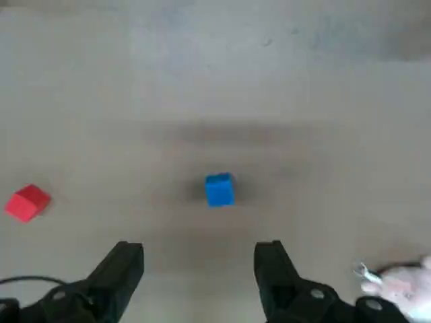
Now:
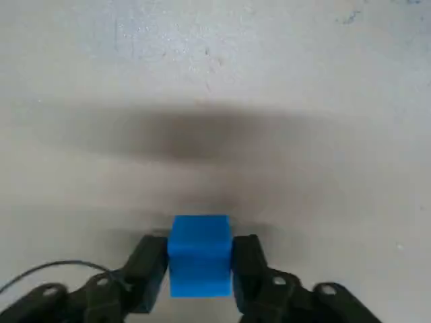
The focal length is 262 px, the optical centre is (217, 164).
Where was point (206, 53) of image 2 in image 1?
[209, 68]
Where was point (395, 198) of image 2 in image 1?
[305, 123]
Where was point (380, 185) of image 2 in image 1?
[296, 117]
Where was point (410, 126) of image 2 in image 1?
[304, 88]
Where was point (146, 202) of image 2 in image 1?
[190, 137]
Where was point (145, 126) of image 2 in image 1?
[186, 102]
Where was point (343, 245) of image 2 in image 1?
[285, 150]
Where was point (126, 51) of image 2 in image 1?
[177, 72]
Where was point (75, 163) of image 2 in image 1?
[158, 122]
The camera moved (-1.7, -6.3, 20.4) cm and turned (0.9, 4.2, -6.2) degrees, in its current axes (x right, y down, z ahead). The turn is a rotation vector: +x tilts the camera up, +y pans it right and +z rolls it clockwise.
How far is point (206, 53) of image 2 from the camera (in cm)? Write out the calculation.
Same point in image 1: (209, 68)
Lens distortion: small
Without the rotation = (209, 68) rotated by (-0.9, -4.2, 6.2) degrees = (200, 71)
Disparity in y = 71 - 53 = 18 px
Pixels from centre = 71 - 164 = -93 px
Depth = (focal length * move down - pixels from centre * move ahead) / disparity = (262 * (-6.3) - (-93) * 20.4) / 18 = (-1650.6 - (-1897.2)) / 18 = 246.6 / 18 = 13.7 cm
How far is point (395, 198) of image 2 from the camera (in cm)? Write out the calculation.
Same point in image 1: (305, 123)
Lens distortion: small
Without the rotation = (305, 123) rotated by (-0.9, -4.2, 6.2) degrees = (288, 137)
Disparity in x = 288 - 395 = -107 px
Pixels from centre = 288 - 217 = 71 px
Depth = (focal length * move right - pixels from centre * move ahead) / disparity = (262 * (-1.7) - 71 * 20.4) / (-107) = (-445.4 - 1448.4) / (-107) = -1893.8 / (-107) = 17.7 cm
